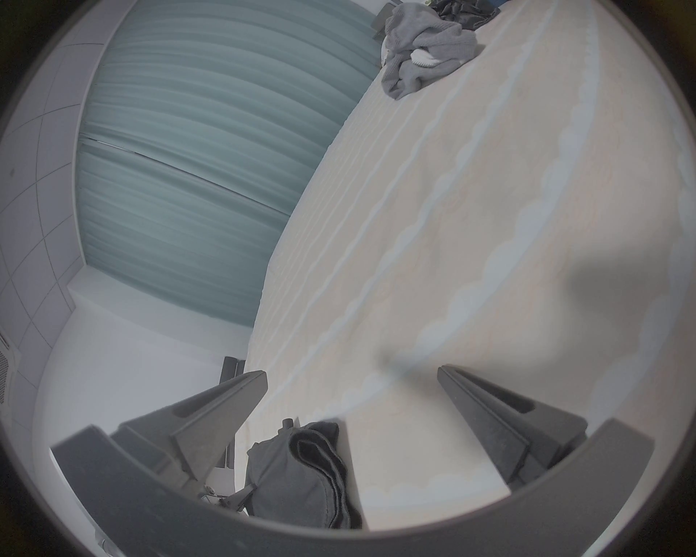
Which one is farther, camera-wise: the surface at (402, 416) or the surface at (245, 387)? -> the surface at (402, 416)
distance from camera to the surface at (238, 199)? Report lengths in centimetres. -> About 126.7 cm.
How far from the camera would you say the surface at (299, 372) is? Report lengths in centimetres. -> About 23.4 cm from the camera.
Based on this photo, what's the distance between the surface at (238, 199) and the surface at (431, 265)? Report lengths in centimetres. -> ~158.2 cm
What's the depth of the surface at (298, 289) in this frame? Report lengths in centimetres. -> Roughly 36.4 cm.
